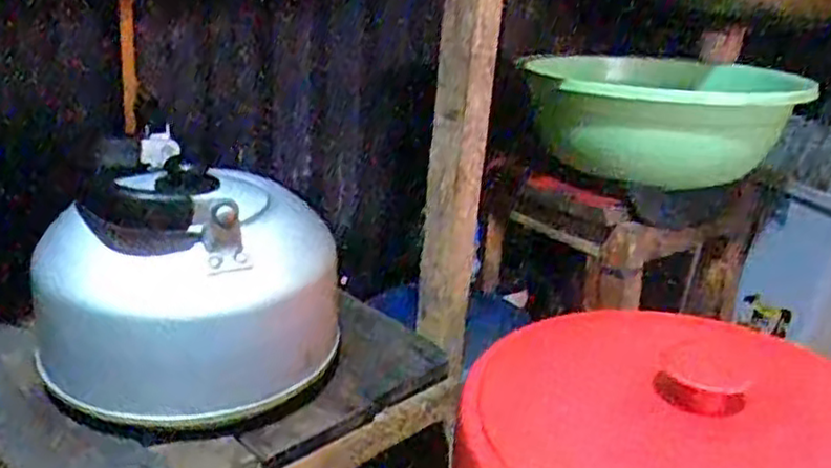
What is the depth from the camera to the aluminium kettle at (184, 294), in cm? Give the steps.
Edge pixels: (30, 277), (337, 277)
Actual size across the view ~ 22.8 cm
Size in the image = 337 - 30 = 307 px
Focal length ~ 770 px
Distance from the camera = focal length * actual size / size in the image = 770 * 22.8 / 307 = 57.2 cm
